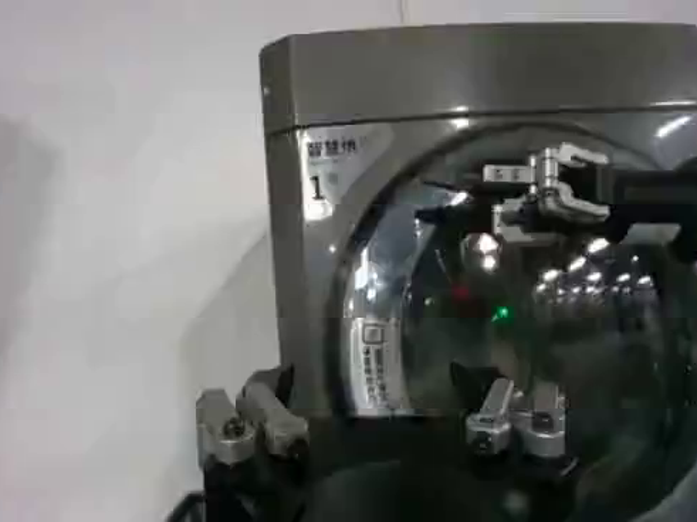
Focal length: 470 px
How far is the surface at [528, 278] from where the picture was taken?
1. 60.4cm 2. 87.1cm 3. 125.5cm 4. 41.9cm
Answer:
1.
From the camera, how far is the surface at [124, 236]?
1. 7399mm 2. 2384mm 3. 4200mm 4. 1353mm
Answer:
4.
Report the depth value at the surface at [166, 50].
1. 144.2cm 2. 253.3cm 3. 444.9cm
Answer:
1.
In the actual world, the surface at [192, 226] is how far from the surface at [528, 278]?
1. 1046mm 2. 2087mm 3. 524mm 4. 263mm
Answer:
1.
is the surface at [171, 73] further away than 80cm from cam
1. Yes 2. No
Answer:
1.
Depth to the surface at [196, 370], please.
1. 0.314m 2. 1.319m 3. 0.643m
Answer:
2.
